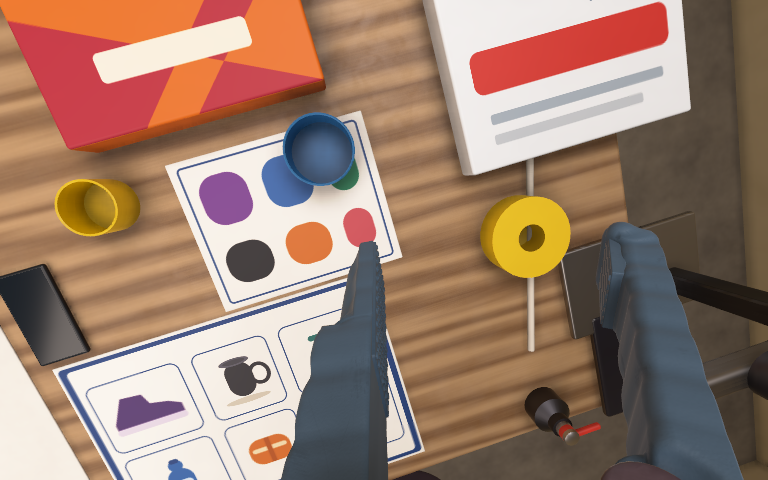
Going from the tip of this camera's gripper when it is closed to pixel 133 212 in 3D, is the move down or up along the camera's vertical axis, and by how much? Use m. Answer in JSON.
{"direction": "up", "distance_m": 0.055}

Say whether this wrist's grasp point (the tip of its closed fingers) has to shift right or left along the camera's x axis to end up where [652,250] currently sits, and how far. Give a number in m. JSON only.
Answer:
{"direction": "right", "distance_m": 0.120}

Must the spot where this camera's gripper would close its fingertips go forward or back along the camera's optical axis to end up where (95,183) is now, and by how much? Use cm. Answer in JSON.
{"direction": "forward", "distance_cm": 23.0}

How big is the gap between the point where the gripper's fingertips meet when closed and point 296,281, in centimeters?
36.5

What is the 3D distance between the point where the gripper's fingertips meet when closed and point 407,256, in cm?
35.2

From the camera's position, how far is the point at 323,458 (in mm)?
84

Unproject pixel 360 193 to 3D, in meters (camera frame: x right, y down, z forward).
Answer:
(-0.037, -0.073, 0.522)

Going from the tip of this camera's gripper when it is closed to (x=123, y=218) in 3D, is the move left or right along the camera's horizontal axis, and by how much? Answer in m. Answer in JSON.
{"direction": "left", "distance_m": 0.361}

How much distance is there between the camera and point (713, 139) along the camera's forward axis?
1.382m

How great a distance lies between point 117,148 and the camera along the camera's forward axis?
0.474 meters

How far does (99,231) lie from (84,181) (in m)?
0.073

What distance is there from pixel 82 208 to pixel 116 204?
84 millimetres

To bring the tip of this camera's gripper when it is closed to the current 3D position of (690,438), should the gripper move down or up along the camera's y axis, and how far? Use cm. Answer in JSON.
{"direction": "down", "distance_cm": 3.1}

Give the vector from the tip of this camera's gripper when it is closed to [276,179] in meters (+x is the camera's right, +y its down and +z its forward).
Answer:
(-0.162, -0.108, 0.301)

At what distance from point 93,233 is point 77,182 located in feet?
0.227

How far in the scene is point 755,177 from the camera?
137.8 cm

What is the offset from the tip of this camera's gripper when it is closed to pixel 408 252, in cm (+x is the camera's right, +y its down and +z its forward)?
(4.2, 0.5, 34.8)

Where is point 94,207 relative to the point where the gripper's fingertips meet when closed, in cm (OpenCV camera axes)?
(-42.0, -6.3, 27.8)

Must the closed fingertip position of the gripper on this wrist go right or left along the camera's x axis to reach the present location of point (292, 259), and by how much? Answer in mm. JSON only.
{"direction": "left", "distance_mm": 145}

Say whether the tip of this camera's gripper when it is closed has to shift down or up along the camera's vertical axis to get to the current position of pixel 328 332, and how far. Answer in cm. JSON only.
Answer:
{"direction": "down", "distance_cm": 2.0}
